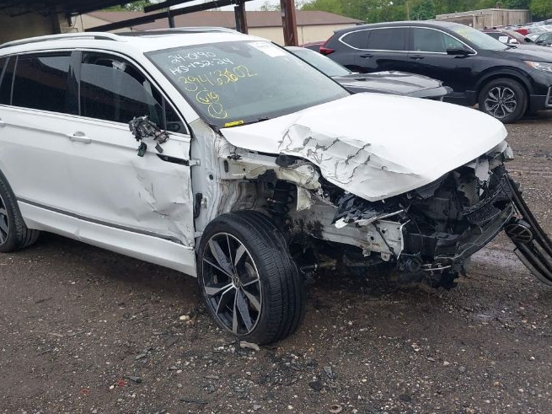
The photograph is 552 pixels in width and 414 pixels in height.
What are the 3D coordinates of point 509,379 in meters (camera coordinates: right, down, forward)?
(1.22, 0.91, 3.11)

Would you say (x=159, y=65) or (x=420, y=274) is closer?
(x=420, y=274)

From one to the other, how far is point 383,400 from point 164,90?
89.2 inches

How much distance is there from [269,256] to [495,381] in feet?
4.47

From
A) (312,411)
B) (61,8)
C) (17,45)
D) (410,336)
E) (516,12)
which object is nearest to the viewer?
(312,411)

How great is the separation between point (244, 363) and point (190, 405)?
447 millimetres

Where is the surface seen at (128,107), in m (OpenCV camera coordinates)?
(-1.01, -0.68, 3.94)

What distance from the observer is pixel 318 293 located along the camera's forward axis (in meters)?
4.21

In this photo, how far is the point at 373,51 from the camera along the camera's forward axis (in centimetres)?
1112

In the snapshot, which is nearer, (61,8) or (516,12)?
(61,8)

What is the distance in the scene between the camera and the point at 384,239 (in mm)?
3075

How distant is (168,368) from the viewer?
134 inches

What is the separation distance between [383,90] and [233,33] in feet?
10.3

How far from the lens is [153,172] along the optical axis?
147 inches

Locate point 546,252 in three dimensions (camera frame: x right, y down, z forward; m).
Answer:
(1.79, 0.30, 3.91)

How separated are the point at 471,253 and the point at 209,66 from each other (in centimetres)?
214

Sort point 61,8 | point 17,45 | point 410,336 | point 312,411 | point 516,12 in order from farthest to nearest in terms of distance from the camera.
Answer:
point 516,12 > point 61,8 > point 17,45 > point 410,336 > point 312,411

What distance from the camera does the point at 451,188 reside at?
320cm

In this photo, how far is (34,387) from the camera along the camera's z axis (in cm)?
331

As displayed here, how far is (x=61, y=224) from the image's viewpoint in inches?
180

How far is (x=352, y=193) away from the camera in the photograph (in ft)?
9.92

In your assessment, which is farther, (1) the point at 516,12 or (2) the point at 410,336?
(1) the point at 516,12

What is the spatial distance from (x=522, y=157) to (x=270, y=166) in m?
5.50
